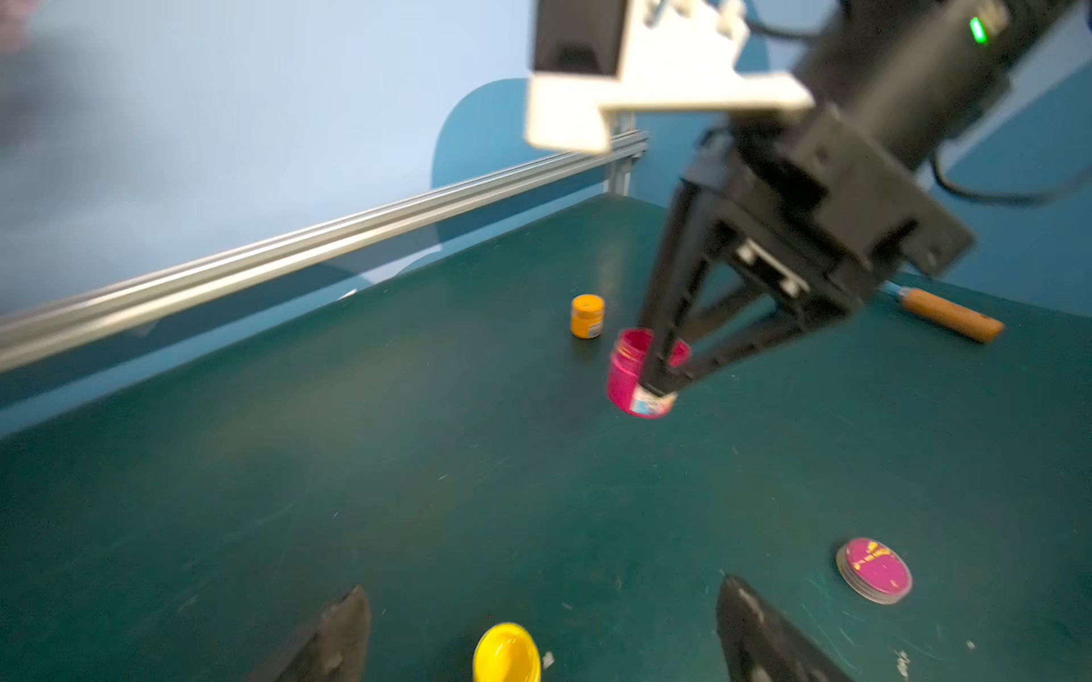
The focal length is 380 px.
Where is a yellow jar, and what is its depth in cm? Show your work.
Location: (507, 652)
Opposite edges: (475, 652), (538, 652)
Apparent span = 538 − 475 = 63 px
Actual span ≈ 3.1 cm
Depth = focal length × actual span / apparent span = 380 × 3.1 / 63 = 18.7 cm
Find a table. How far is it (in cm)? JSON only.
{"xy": [413, 473], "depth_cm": 28.9}
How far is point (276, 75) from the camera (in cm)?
37.7
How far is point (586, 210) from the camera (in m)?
0.67
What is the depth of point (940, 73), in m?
0.10
